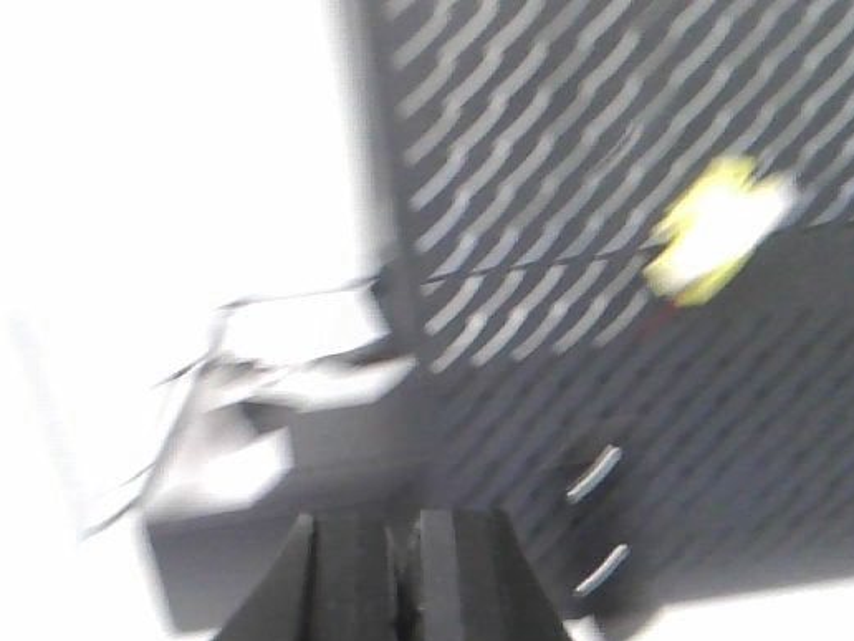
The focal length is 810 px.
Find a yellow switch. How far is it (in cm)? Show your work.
Location: (719, 232)
Edge pixels: (680, 196), (747, 258)
Apparent size = √((747 - 680)² + (258 - 196)²) = 91 px
True size ≈ 3.5 cm
Depth = focal length × true size / apparent size = 810 × 3.5 / 91 = 31.2 cm
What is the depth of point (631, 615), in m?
0.360
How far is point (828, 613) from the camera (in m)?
0.357
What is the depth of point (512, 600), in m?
0.091
